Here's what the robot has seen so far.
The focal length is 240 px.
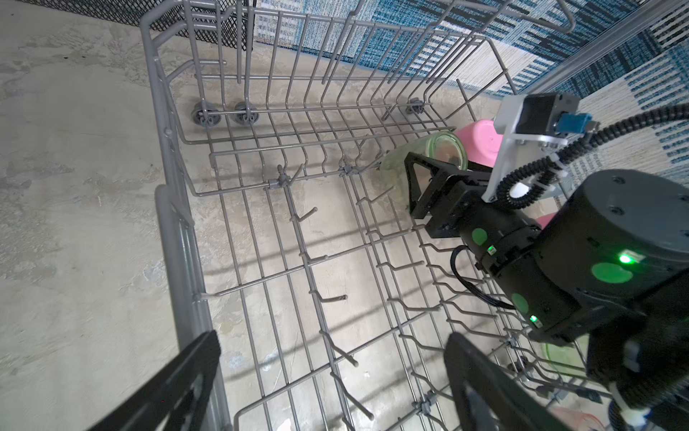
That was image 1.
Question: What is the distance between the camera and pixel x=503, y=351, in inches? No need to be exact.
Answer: around 16 inches

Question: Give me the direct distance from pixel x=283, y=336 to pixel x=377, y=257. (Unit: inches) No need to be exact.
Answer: around 6 inches

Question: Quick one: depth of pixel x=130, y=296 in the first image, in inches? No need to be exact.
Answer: around 10 inches

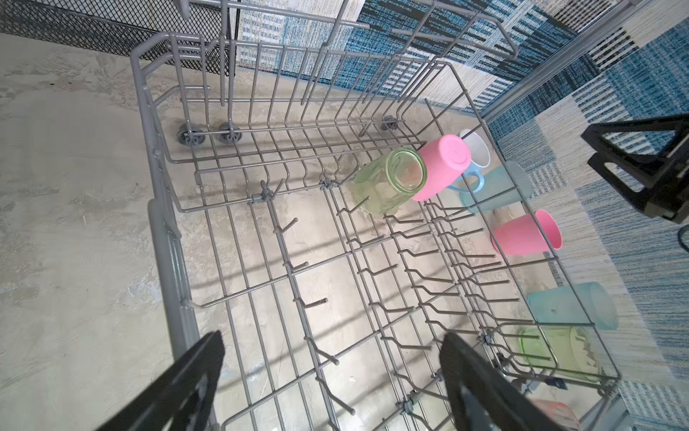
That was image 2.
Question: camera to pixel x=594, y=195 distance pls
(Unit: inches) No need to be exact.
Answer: around 23 inches

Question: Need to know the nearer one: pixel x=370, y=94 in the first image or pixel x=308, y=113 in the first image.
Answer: pixel x=308, y=113 in the first image

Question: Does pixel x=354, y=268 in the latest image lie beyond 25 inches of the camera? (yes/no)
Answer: no

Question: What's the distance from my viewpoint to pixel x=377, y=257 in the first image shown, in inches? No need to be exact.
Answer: around 14 inches

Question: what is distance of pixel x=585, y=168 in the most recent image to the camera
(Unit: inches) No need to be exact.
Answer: around 24 inches

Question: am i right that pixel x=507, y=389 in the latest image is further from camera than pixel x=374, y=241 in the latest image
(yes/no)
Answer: no

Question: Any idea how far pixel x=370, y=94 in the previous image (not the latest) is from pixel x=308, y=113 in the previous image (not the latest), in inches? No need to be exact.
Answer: around 6 inches

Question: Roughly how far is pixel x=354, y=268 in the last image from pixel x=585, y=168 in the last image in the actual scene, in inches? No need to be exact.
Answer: around 26 inches

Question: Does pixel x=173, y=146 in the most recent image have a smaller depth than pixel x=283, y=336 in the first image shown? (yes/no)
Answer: no

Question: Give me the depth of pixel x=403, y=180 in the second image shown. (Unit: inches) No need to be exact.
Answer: around 13 inches

